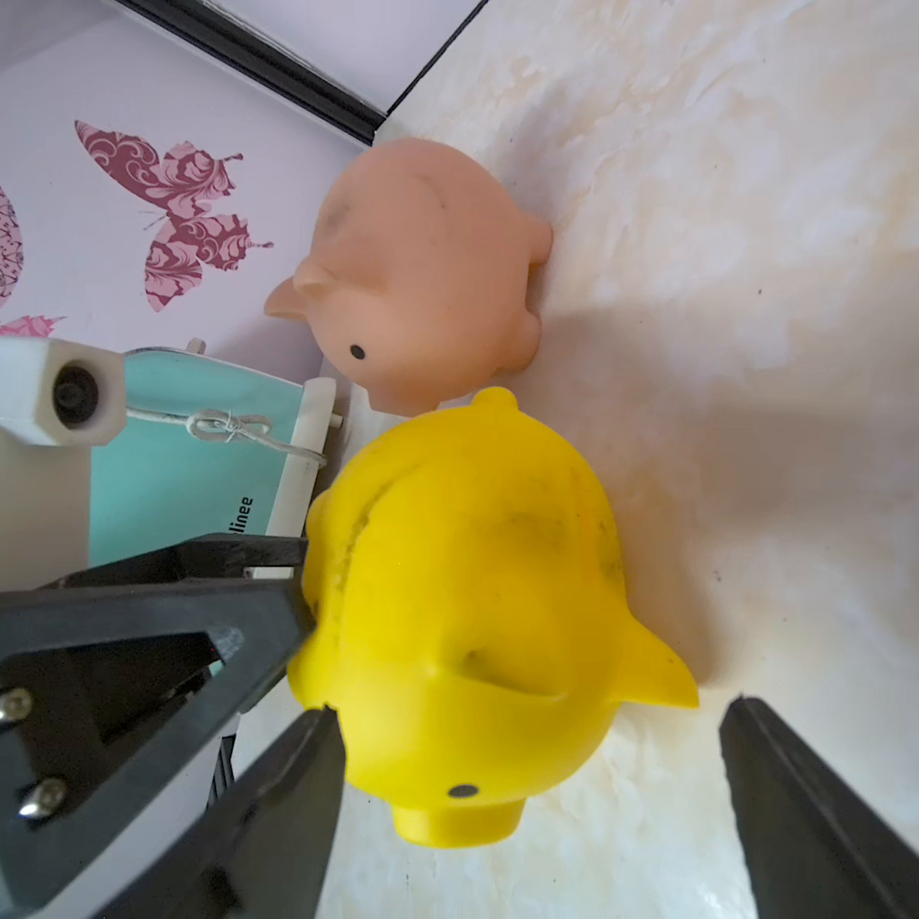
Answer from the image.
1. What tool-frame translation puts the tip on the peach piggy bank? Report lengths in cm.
left by 5cm; up by 5cm; forward by 17cm
